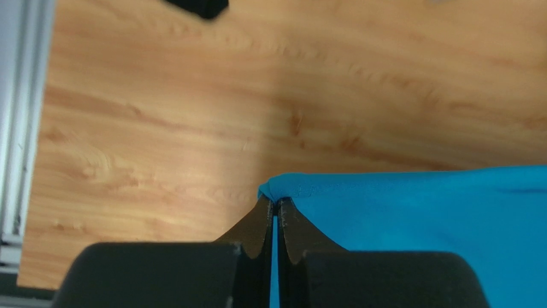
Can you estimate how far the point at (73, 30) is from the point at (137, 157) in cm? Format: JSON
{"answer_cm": 17.5}
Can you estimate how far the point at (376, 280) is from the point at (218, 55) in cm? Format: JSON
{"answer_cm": 37.8}
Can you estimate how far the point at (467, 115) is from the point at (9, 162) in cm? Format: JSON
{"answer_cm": 65.1}
